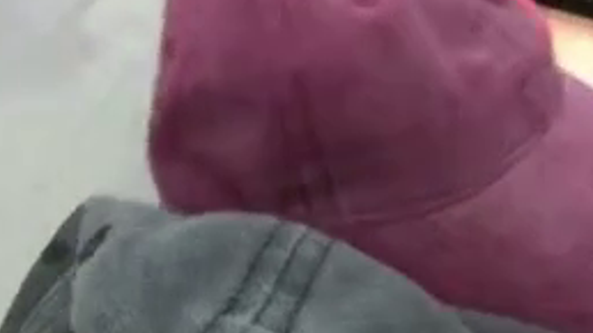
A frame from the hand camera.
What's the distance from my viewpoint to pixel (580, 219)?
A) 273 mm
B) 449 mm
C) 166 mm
A)
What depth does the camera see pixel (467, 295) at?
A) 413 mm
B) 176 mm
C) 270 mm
C)
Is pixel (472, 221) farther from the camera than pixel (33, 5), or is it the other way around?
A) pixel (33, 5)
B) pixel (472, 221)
A)
